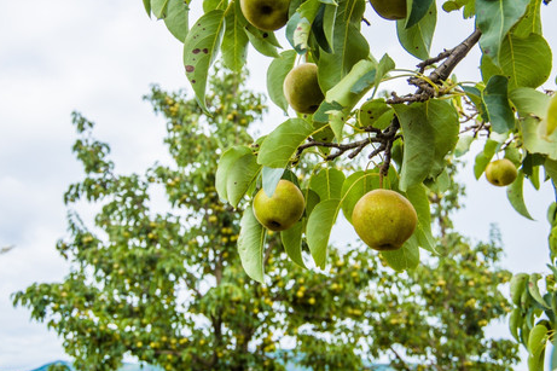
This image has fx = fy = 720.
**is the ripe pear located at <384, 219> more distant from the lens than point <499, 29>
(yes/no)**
yes

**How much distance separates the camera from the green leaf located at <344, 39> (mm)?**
The camera is 698 millimeters from the green leaf located at <344, 39>.

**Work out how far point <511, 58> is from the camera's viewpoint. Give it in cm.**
The depth is 70.6 centimeters.

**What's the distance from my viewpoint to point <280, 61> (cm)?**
Its depth is about 83.1 centimeters.

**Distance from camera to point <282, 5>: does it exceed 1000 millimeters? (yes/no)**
no

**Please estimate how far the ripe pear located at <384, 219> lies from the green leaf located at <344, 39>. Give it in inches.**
Just about 7.2 inches.

